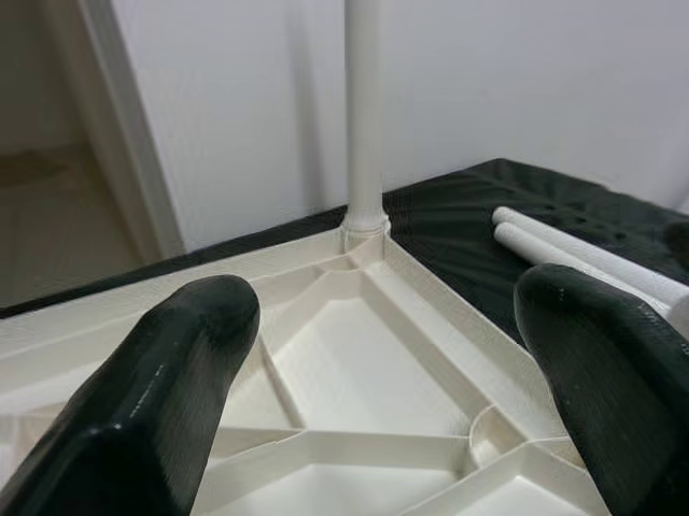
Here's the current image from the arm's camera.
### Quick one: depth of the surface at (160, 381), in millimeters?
62 mm

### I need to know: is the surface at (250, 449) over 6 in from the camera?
yes

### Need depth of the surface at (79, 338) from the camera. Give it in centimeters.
31.0 cm

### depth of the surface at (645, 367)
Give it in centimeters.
6.3 cm

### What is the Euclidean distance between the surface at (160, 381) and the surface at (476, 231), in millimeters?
464 mm

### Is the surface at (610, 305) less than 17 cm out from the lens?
yes

